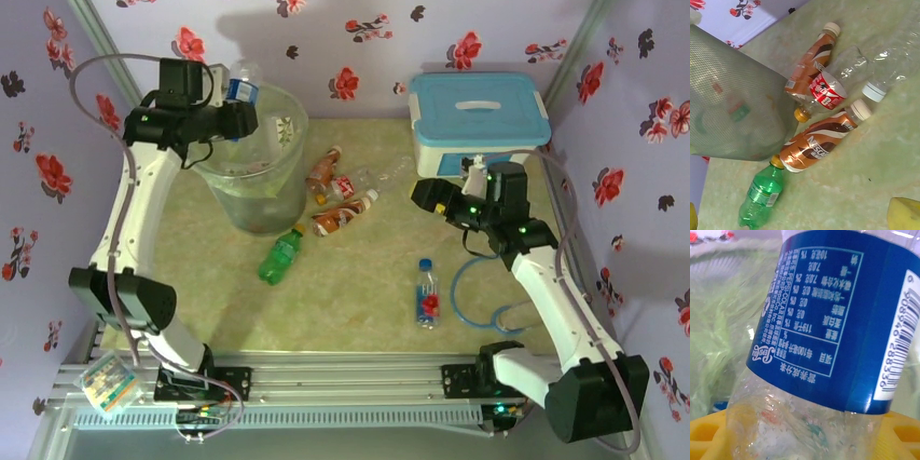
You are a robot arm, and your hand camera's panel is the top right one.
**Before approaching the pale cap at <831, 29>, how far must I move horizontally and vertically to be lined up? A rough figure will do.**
right 8 cm, then up 7 cm

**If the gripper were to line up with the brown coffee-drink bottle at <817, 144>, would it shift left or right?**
right

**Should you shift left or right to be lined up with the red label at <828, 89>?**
right

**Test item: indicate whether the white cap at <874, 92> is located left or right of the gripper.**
right

